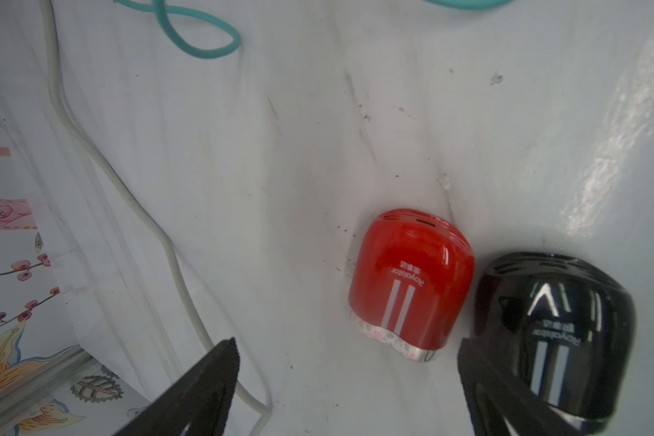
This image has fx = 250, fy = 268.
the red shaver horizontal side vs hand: right
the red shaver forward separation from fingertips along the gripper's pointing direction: 2.8cm
